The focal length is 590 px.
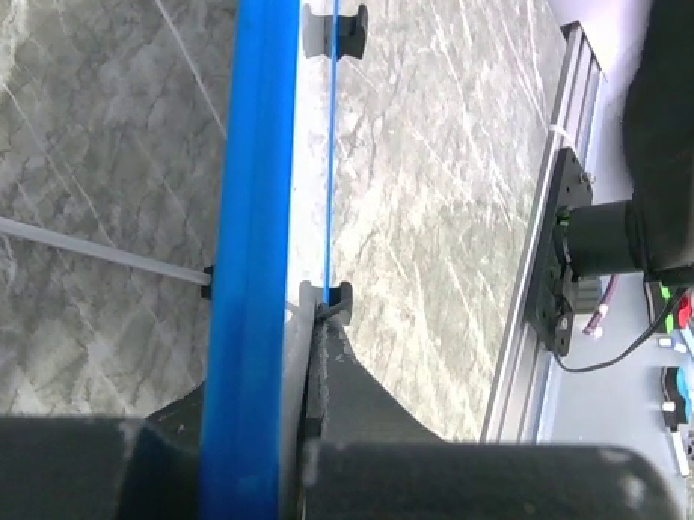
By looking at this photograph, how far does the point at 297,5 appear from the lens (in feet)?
0.233

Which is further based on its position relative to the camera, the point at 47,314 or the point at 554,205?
the point at 554,205

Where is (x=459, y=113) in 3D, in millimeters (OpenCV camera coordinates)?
(82, -107, 433)

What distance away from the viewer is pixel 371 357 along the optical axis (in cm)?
32.5

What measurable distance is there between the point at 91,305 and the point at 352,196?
161mm

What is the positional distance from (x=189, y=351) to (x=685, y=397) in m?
0.728

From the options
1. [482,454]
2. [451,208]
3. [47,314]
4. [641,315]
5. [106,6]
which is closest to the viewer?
[482,454]

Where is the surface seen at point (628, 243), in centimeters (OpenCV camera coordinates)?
(22.7, -1.3, 48.1)

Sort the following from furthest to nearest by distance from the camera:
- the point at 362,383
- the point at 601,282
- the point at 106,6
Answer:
the point at 601,282 → the point at 106,6 → the point at 362,383

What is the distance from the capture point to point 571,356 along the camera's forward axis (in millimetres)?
540

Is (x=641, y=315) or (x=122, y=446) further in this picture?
(x=641, y=315)

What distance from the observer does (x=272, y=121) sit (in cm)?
6.6

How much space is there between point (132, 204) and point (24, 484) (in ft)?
0.686

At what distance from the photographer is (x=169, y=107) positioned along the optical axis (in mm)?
244

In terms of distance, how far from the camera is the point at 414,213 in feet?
1.223

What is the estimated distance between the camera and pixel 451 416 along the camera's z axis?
37.9 centimetres

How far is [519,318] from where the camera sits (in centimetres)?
46.8

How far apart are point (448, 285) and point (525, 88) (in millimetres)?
243

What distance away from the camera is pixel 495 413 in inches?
16.58

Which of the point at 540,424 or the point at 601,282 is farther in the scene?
the point at 601,282

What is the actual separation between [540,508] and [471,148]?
0.429 meters

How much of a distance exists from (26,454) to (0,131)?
7.71 inches

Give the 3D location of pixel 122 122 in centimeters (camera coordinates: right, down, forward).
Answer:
(-8.8, -5.4, 22.7)
